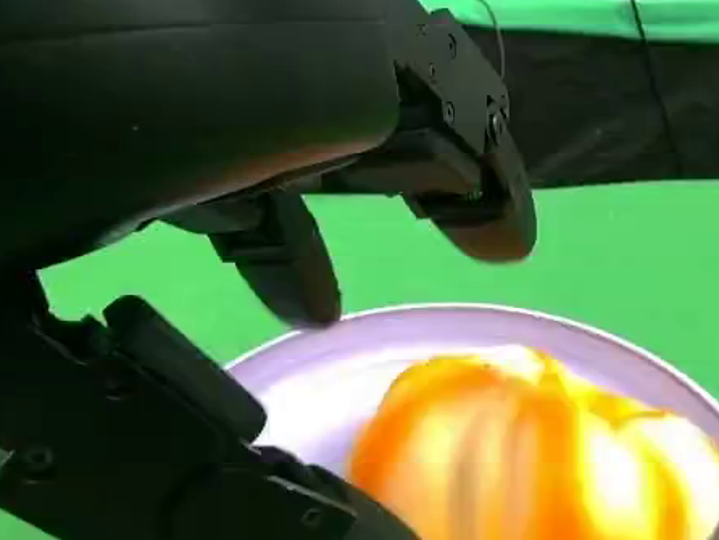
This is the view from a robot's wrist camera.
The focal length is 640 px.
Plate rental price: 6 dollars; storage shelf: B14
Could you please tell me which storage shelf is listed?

The storage shelf listed is B14.

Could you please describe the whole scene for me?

A black robotic hand reaches in from the left over a bright green surface. Below its fingers, a glossy-looking, rounded orange and yellow item sits on a pale purple plate. A dark band and more green can be seen in the background.

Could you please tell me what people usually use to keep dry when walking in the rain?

An umbrella or raincoat

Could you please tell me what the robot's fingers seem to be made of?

They seem to be made of hard black plastic or metal.

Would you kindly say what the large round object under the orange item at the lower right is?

It is a pale purple plate with a light rim.

Report the depth value at pixel (263, 526). (in mm) Just the number.

102

Could you estimate how much farther pixel (490, 276) is from the camera than pixel (634, 489), in mm? Just the number.

192

whether pixel (565, 171) is farther from the viewer than pixel (429, 456)
Return a boolean.

True

From the camera's point of view, how much farther is pixel (618, 348) than the spot at (542, 469), in mm? Just the number.

81

